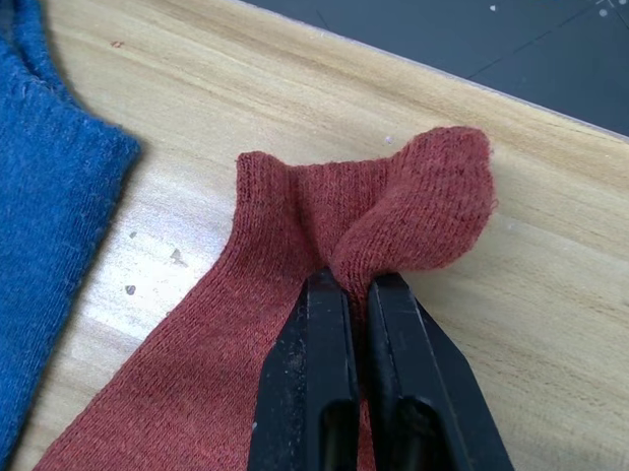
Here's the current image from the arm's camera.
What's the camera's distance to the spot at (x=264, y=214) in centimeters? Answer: 9.9 cm, roughly.
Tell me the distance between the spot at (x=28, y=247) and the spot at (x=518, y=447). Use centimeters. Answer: ~15.0 cm
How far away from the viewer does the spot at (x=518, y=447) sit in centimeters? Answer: Looks like 11.0 cm.
